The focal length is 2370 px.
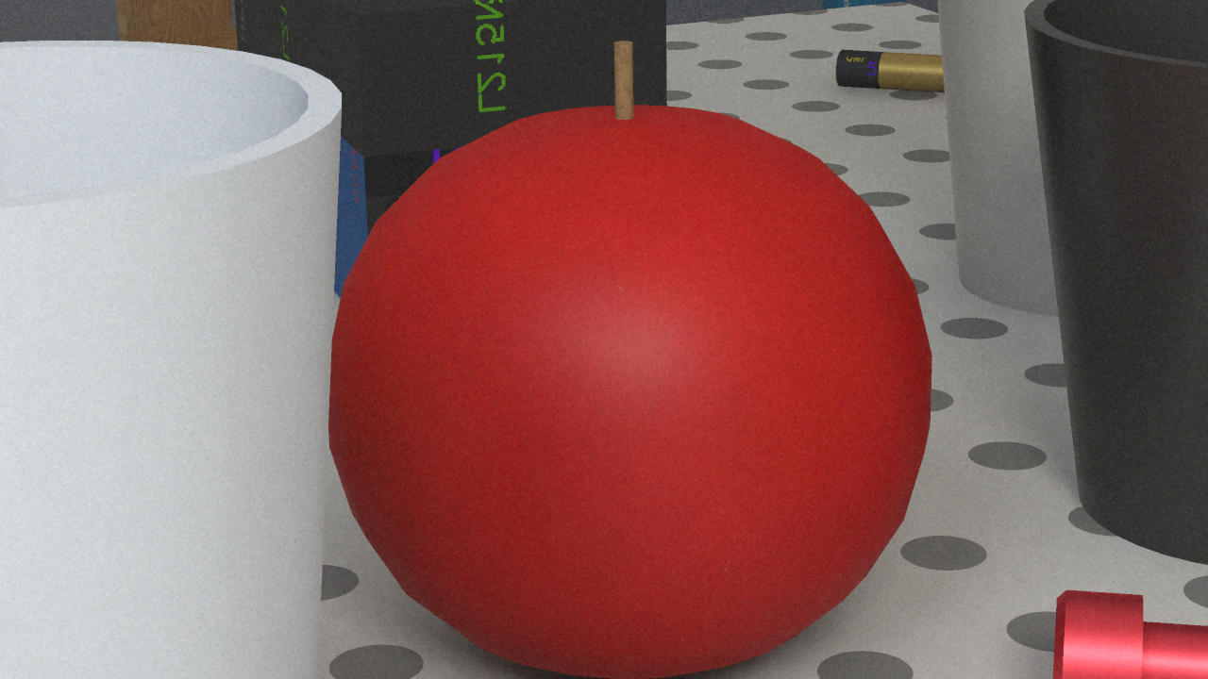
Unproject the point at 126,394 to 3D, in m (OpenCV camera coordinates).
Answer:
(-0.038, 0.004, 0.191)

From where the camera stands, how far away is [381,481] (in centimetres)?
30.7

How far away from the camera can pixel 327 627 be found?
1.146ft

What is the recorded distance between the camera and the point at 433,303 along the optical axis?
0.985 feet

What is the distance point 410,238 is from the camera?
0.31 metres

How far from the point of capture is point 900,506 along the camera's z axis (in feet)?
1.05

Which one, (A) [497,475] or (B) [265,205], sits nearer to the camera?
(B) [265,205]

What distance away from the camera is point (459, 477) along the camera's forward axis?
0.30 metres

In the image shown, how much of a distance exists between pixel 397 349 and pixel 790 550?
0.06 metres

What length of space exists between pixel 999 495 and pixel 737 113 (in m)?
0.28

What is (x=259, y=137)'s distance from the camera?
0.23m

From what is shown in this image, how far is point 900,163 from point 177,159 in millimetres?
381

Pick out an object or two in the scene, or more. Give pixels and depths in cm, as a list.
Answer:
- battery (890, 71): 67.1 cm

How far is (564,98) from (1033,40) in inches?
5.26

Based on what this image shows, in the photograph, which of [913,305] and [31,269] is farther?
[913,305]

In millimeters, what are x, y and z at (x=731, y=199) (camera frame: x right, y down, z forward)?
(16, -18, 302)

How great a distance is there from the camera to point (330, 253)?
0.694 ft

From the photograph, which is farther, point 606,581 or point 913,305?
point 913,305
